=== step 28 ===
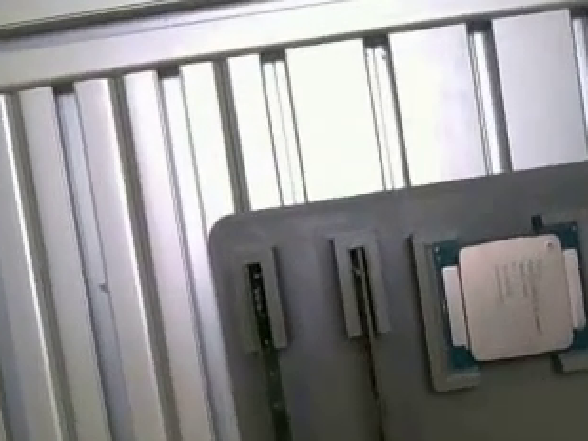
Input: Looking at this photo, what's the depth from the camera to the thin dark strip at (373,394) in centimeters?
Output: 27.4 cm
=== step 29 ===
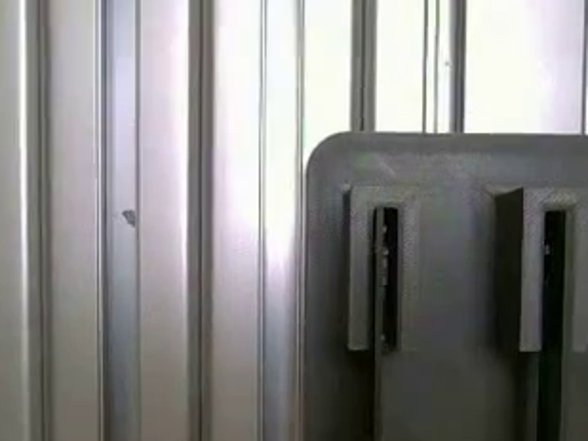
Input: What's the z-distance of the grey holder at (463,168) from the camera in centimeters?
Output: 18.0 cm
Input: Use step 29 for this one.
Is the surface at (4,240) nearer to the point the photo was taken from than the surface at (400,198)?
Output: No
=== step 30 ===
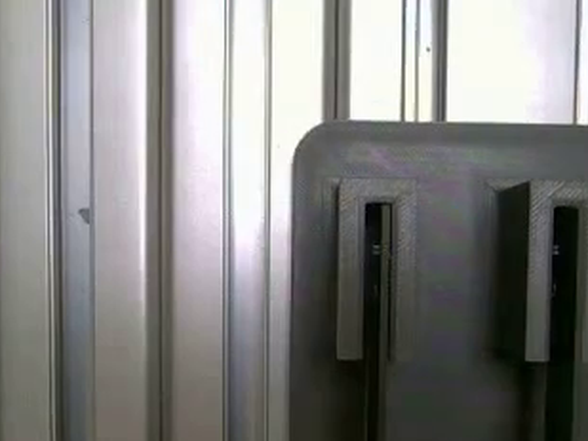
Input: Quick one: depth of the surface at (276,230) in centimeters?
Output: 17.2 cm
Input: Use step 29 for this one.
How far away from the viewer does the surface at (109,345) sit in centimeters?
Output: 18.9 cm
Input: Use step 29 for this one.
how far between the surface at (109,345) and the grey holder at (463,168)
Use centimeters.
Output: 9.8 cm
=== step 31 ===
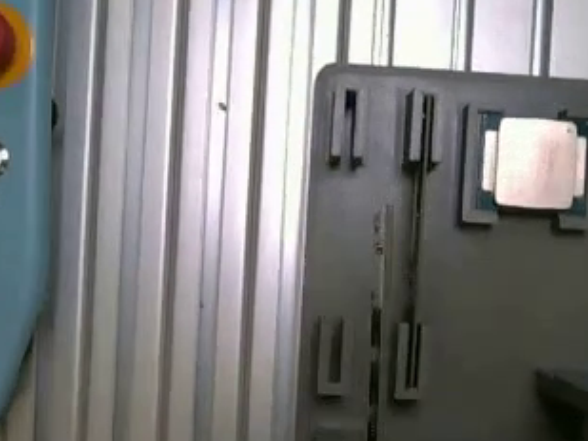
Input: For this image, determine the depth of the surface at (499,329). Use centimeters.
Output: 36.2 cm
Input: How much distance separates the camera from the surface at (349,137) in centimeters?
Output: 36.6 cm
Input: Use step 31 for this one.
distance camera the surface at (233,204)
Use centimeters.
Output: 37.7 cm
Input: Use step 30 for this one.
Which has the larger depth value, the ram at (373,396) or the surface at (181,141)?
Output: The surface at (181,141)
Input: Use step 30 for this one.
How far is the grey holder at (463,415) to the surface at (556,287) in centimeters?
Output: 3.7 cm
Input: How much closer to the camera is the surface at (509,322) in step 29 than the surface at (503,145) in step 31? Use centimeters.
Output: 19.0 cm
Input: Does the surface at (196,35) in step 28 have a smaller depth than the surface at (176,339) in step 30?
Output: No
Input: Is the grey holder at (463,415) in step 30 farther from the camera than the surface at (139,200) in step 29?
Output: No
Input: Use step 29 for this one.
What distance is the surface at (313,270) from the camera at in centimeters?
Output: 18.1 cm
